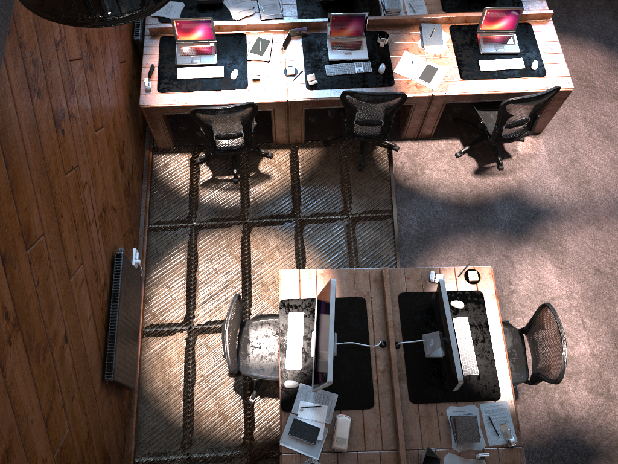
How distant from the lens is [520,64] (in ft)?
17.0

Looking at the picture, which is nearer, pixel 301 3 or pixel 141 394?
pixel 141 394

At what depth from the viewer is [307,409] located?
388 centimetres

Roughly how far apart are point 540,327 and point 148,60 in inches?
165

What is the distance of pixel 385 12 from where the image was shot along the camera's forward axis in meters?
5.41

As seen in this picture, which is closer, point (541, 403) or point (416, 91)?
point (541, 403)

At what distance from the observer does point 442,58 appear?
5.23 m

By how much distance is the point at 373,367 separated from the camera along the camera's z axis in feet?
13.2

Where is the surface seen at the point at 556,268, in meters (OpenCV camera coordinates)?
(2.39, 0.35, 5.16)

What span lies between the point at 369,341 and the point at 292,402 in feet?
2.43

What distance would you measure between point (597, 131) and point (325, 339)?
414cm

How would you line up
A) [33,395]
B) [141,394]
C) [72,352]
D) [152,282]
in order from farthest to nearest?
1. [152,282]
2. [141,394]
3. [72,352]
4. [33,395]

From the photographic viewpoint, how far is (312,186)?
215 inches

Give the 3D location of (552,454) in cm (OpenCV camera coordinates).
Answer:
(204, 187, 449)

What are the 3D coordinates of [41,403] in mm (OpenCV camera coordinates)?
(-1475, 946, 2949)

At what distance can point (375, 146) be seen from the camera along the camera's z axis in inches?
223

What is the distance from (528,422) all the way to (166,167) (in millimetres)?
4169

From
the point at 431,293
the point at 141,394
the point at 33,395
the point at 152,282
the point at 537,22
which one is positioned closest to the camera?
the point at 33,395

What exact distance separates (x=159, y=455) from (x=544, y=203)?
14.2ft

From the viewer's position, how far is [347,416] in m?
3.84

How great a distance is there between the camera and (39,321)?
9.76ft

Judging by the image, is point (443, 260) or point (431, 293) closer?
point (431, 293)

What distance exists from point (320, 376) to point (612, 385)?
285cm
